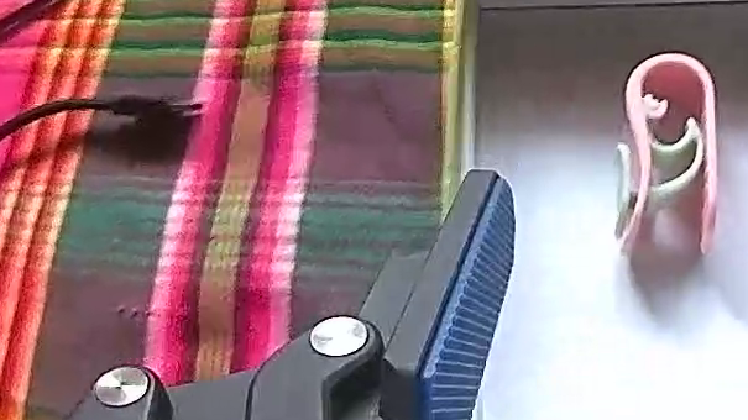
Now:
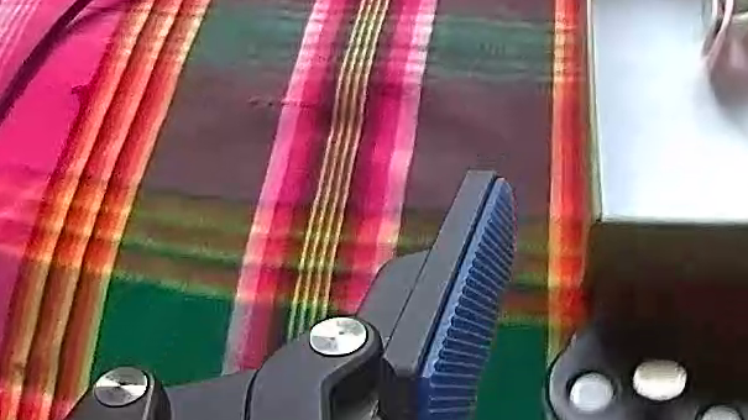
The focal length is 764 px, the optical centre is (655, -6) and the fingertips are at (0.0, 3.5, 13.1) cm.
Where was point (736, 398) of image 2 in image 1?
out of view
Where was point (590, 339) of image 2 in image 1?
out of view
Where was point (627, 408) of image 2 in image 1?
out of view
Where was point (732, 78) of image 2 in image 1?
[656, 257]
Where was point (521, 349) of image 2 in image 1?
out of view
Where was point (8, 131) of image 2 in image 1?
out of view
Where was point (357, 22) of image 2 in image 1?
[222, 205]
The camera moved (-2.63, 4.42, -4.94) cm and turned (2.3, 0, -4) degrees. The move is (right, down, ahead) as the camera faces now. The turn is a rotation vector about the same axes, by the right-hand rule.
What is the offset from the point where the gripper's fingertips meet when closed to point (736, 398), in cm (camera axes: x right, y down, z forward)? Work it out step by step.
Match in image 1: out of view, so can't triangulate
Estimated depth ≈ 14.1 cm
Right of the camera ≈ 1.7 cm
Down from the camera ≈ 8.3 cm
Offset = (right, down, depth) - fingertips = (1.7, 8.3, 14.1) - (0.0, 3.5, 13.1) = (1.7, 4.8, 1.0) cm
Between the fingers? no
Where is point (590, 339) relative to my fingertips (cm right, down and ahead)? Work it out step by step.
Match in image 1: out of view, so can't triangulate
Estimated depth ≈ 15.1 cm
Right of the camera ≈ -1.4 cm
Down from the camera ≈ 7.4 cm
Offset = (right, down, depth) - fingertips = (-1.4, 7.4, 15.1) - (0.0, 3.5, 13.1) = (-1.4, 3.9, 2.0) cm
Between the fingers? no
